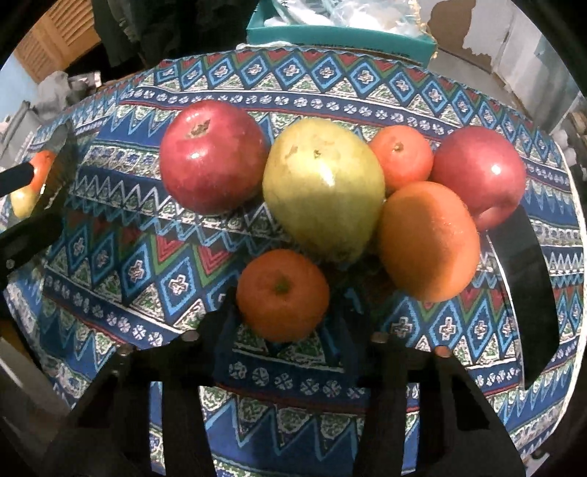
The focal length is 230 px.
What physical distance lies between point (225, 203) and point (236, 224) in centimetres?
2.9

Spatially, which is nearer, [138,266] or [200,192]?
[200,192]

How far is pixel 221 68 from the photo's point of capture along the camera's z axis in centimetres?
18.3

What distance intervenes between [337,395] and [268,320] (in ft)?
0.227

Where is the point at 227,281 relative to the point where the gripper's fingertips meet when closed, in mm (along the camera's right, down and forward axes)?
(-36, -9, 6)

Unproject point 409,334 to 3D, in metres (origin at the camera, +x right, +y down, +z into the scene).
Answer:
(0.077, 0.060, 0.114)

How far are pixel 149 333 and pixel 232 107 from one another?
0.496ft

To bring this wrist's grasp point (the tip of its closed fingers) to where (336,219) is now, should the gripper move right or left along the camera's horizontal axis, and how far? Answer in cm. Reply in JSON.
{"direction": "right", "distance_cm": 2.1}

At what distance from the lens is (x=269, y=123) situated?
16.8cm

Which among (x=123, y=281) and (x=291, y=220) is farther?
(x=123, y=281)

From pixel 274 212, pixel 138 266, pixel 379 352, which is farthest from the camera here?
pixel 138 266

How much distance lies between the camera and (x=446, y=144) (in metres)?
0.103

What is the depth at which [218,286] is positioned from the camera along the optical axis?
0.134 metres

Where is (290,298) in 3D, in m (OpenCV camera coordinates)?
(0.003, 0.024, 0.089)

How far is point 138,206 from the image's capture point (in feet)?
0.489

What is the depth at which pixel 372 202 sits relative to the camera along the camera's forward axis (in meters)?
0.093

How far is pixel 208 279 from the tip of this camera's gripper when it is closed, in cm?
5.0

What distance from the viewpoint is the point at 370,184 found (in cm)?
9.2

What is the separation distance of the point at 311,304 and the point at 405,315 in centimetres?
7.3

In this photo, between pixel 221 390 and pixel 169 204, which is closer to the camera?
pixel 221 390

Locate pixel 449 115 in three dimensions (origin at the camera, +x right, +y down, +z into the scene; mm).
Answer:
(158, -117, 149)

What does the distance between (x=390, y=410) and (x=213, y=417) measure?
0.112m

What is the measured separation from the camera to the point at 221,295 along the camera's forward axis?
5.21 inches

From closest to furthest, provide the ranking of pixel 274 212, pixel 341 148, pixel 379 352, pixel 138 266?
pixel 379 352, pixel 341 148, pixel 274 212, pixel 138 266

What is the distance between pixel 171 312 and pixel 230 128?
11.6 cm

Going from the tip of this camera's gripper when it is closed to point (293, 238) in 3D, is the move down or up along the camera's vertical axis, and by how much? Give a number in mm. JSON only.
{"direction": "up", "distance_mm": 36}

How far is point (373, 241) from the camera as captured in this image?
10.6 cm
